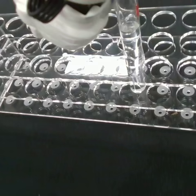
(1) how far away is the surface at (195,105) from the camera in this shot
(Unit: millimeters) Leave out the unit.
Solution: 208
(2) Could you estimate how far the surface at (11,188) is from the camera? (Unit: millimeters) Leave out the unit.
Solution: 230
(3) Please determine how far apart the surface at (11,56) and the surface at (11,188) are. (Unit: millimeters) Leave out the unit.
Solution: 122
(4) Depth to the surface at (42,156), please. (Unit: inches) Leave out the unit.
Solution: 9.5
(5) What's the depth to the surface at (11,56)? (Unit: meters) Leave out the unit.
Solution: 0.242
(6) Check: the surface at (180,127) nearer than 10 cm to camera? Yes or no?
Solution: no
